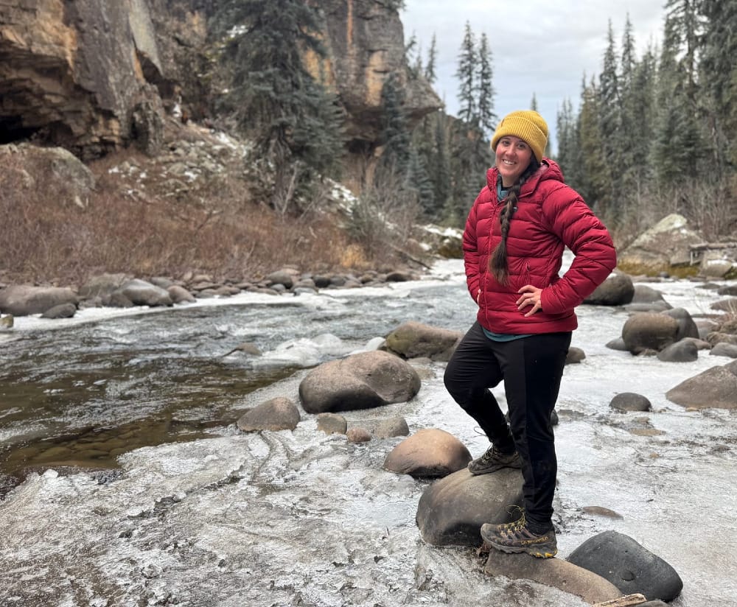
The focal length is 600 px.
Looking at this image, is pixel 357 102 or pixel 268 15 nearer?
pixel 268 15

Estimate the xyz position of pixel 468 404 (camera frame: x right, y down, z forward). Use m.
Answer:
(0.47, 0.48, 2.83)

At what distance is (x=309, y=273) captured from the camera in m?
16.5

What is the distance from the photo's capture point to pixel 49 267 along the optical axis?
11.7m

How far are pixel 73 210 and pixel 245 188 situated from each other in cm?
768

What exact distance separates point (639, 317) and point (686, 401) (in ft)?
8.35

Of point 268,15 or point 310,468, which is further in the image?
point 268,15

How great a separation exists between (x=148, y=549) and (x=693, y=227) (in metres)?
22.5

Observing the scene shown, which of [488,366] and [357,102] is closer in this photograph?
[488,366]

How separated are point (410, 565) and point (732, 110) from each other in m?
31.8

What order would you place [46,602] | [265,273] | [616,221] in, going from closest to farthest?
[46,602] < [265,273] < [616,221]

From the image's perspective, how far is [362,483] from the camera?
3527 mm

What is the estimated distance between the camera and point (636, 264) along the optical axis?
19438mm

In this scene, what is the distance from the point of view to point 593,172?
59.4 meters

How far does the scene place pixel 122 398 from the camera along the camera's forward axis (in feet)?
18.0

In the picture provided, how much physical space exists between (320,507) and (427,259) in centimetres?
2131

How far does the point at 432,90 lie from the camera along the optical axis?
137 ft

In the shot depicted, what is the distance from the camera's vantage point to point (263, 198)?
21.8 m

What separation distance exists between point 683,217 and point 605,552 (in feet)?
68.8

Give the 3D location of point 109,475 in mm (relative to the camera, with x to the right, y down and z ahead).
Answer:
(-1599, 1062, 3691)

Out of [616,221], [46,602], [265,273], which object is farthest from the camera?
[616,221]

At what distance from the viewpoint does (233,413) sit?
16.6 feet

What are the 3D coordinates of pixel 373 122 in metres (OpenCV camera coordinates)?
(0.32, -12.06, 39.88)
